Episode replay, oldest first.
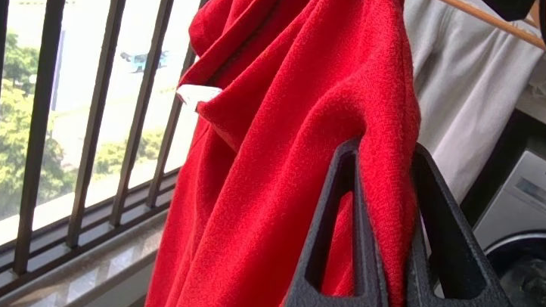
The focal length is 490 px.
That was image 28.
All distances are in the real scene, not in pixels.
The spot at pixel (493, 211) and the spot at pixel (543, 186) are 163 millimeters apart.
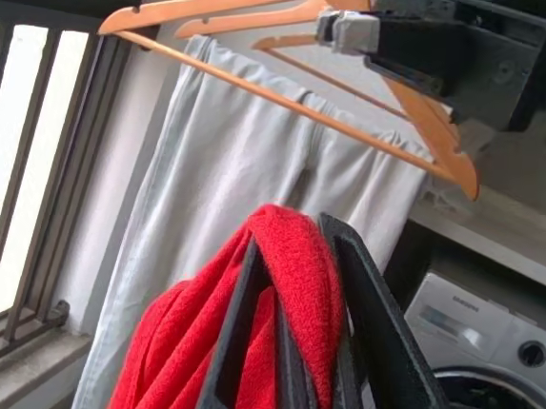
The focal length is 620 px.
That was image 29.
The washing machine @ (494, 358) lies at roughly 1462 millimeters from the camera.
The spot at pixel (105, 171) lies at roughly 1536 millimeters from the camera.
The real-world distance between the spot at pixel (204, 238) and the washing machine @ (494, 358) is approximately 897 millimeters.
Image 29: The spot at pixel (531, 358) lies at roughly 1438 millimeters from the camera.
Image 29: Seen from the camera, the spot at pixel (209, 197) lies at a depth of 905 millimeters.
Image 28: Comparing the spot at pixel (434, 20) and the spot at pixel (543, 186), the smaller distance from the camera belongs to the spot at pixel (434, 20).
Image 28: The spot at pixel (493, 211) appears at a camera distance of 1404 millimeters.
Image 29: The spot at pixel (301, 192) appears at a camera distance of 852 millimeters.
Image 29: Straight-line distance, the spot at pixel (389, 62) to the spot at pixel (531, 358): 1318 millimeters.
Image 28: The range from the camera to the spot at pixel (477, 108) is 716 millimeters.
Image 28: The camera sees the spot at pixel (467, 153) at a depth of 726 millimeters.
